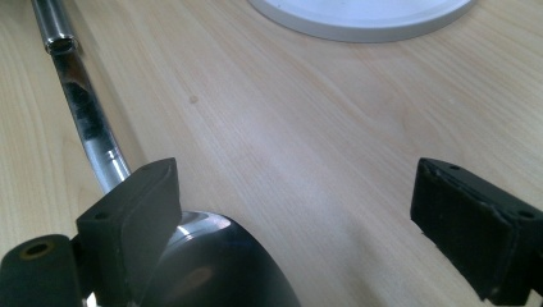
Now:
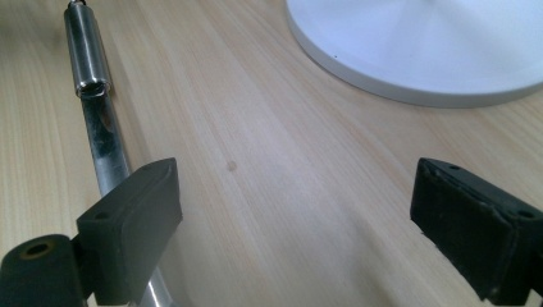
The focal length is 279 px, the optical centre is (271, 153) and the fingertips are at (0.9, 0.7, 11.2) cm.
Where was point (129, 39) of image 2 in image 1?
[92, 4]
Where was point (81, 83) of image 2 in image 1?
[48, 39]
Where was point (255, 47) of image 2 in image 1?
[211, 7]
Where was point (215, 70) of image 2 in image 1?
[176, 28]
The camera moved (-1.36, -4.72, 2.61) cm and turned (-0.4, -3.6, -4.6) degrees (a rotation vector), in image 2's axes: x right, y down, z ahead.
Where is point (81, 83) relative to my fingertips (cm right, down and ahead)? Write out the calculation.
In image 1: (48, 39)
Lens distortion: small
Corrected for the turn = (48, 39) rotated by (0.4, 3.6, 4.6) degrees = (84, 26)
Disparity in y = 26 - 83 = -57 px
Pixels from centre = 26 - 153 = -127 px
Depth = (focal length × move down - pixels from centre × move ahead) / disparity = (279 × (-4.72) - (-127) × 2.61) / (-57) = (-1316.88 - (-331.47)) / (-57) = -985.41 / (-57) = 17.3 cm
Right of the camera = (x - centre x) × depth / focal length = (81 - 271) × 17.3 / 279 = -11.8 cm
Down from the camera = (y - centre y) × depth / focal length = (83 - 153) × 17.3 / 279 = -4.3 cm
Offset = (right, down, depth) - fingertips = (-11.8, -4.3, 17.3) - (0.9, 0.7, 11.2) = (-12.7, -5.0, 6.1) cm
Would closing now pinch that exact spot? no
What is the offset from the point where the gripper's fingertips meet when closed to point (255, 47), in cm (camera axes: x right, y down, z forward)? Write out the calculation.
In image 1: (211, 7)
Lens distortion: small
Corrected for the turn = (211, 7) rotated by (0.4, 3.6, 4.6) degrees = (241, 2)
Disparity in y = 2 - 47 = -45 px
Pixels from centre = 2 - 153 = -151 px
Depth = (focal length × move down - pixels from centre × move ahead) / disparity = (279 × (-4.72) - (-151) × 2.61) / (-45) = (-1316.88 - (-394.11)) / (-45) = -922.77 / (-45) = 20.5 cm
Right of the camera = (x - centre x) × depth / focal length = (255 - 271) × 20.5 / 279 = -1.2 cm
Down from the camera = (y - centre y) × depth / focal length = (47 - 153) × 20.5 / 279 = -7.8 cm
Offset = (right, down, depth) - fingertips = (-1.2, -7.8, 20.5) - (0.9, 0.7, 11.2) = (-2.1, -8.5, 9.3) cm
Would closing now pinch that exact spot? no
